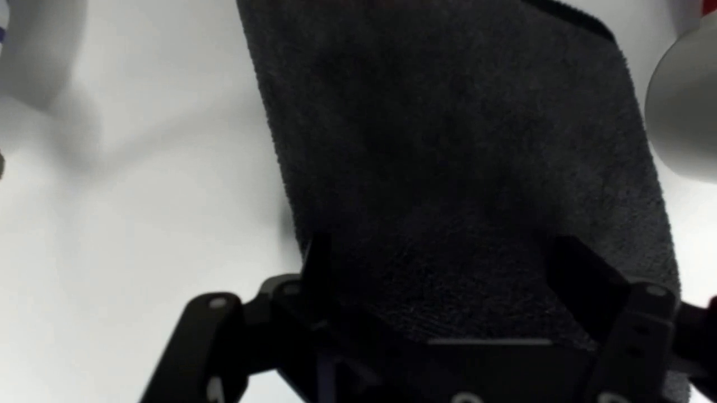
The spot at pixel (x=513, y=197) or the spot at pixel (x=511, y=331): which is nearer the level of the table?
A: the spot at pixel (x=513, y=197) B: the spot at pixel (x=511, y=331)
A
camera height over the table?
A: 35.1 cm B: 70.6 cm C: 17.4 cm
C
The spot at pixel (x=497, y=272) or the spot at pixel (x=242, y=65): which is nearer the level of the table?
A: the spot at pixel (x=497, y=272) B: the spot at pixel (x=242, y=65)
B
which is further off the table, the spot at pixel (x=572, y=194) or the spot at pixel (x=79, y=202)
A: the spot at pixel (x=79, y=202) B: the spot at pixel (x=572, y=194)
B
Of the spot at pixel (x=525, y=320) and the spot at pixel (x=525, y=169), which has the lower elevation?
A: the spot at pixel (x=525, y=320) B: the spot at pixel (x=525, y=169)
B
